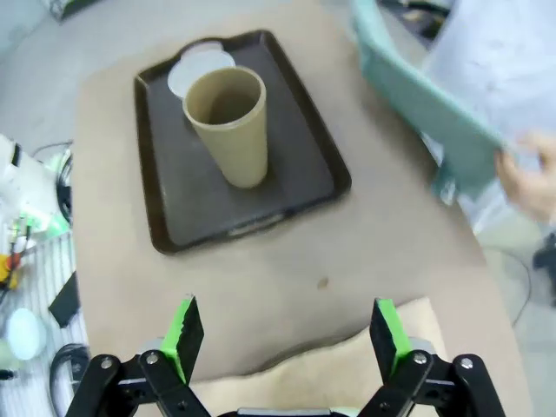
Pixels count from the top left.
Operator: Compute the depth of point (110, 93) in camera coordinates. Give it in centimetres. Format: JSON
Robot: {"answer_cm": 54.7}
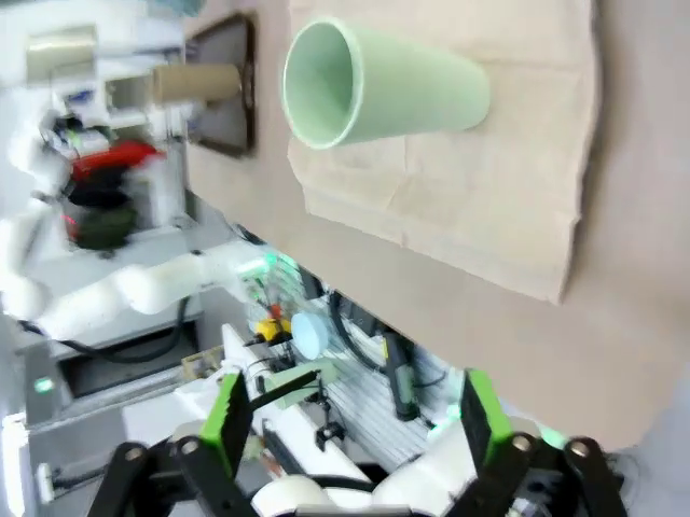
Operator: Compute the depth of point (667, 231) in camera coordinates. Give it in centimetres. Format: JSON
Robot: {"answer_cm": 21.8}
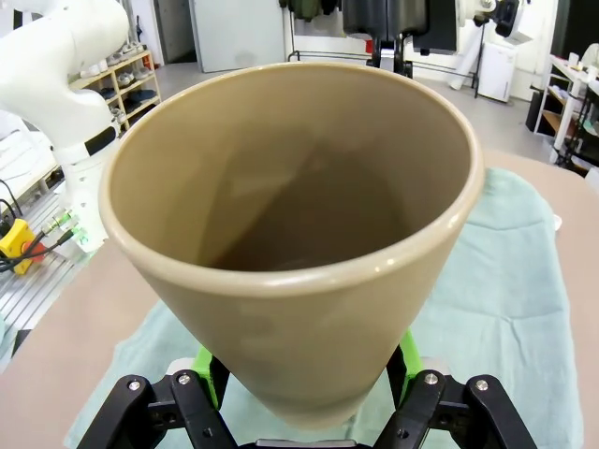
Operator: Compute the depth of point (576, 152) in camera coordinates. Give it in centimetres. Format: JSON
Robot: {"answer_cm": 188.0}
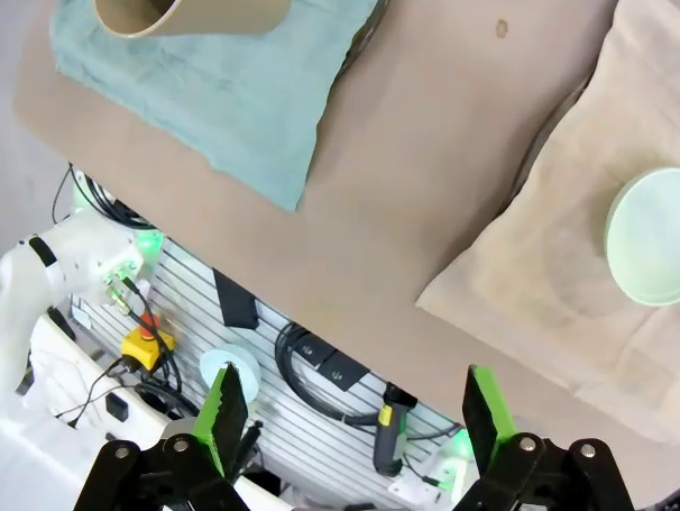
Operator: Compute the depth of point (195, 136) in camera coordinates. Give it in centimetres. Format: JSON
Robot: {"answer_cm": 38.7}
